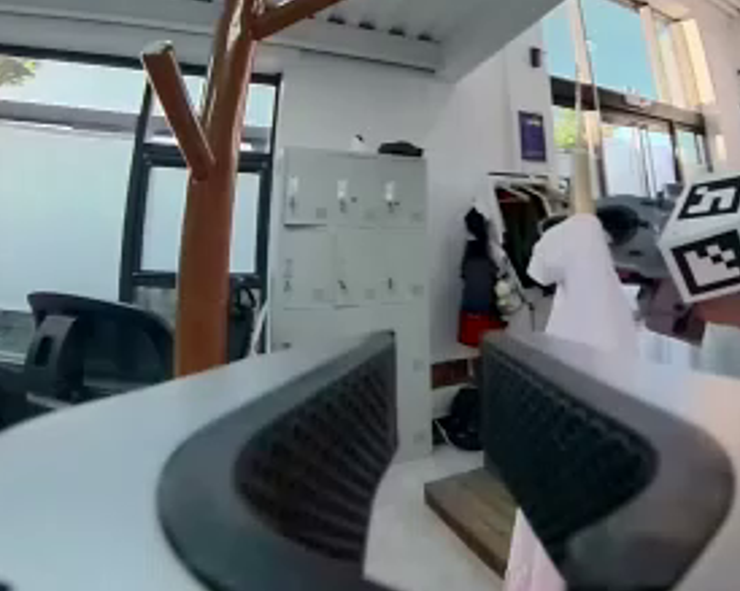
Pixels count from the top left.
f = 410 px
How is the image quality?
Bright daylight, slightly blurry.
Of pixel (x=500, y=138) and pixel (x=401, y=190), is the latter farther from the camera?
no
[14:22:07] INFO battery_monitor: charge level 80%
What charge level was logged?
The logged charge level was 80%.
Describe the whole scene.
Two dark, textured gripper fingers reach into a bright room with white walls and large windows. Behind them are a tall block of pale lockers, a brown tree-like post and a dark chair on the left. On the right, clothes hang near a white T-shirt and a white object with black square markers.
Which object, pixel (x=290, y=330) or the rack @ (x=222, y=184), has more distance to the camera?
pixel (x=290, y=330)
Depth ordering question: pixel (x=149, y=344) in front of pixel (x=117, y=246) relative to the camera?
yes
depth from camera for pixel (x=144, y=290)
Give it in centimeters.
291 cm
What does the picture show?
It shows a gripper's view of a bright room with lockers, a brown branching post, hanging clothes and large windows.
